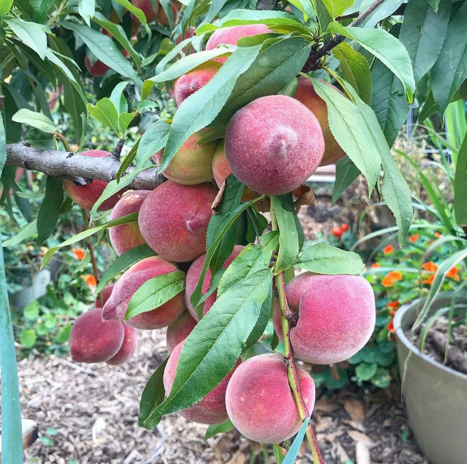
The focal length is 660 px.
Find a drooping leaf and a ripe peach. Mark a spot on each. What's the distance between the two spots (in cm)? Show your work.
Drooping leaf: pixel (330, 260), depth: about 44.5 cm
Ripe peach: pixel (328, 316), depth: about 43.0 cm
Gap in the image plane: about 3.6 cm
Depth gap = 44.5 - 43.0 = 1.5 cm
Distance = sqrt(gap in the image plane^2 + depth gap^2) = sqrt(3.6^2 + 1.5^2) = 3.9 cm
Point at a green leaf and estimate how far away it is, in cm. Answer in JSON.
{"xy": [216, 341], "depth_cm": 38.4}
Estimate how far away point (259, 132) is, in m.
0.388
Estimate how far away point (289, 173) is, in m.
0.395
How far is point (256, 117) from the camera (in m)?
0.391
